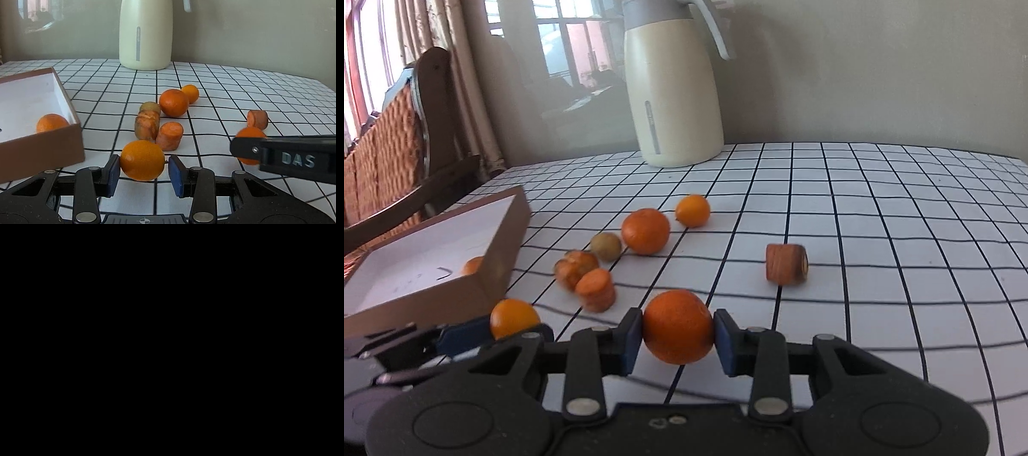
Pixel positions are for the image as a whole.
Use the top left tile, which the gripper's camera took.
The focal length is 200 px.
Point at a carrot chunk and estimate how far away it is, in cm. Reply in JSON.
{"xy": [170, 135], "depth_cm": 20.8}
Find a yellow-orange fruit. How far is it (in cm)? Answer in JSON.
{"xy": [142, 160], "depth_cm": 13.7}
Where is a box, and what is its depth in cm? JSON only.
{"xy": [20, 160], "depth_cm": 15.6}
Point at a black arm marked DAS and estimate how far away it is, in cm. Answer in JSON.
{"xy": [297, 159], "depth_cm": 7.9}
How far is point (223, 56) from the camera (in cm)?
57.1
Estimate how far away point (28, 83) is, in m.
0.313
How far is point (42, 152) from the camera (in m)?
0.165
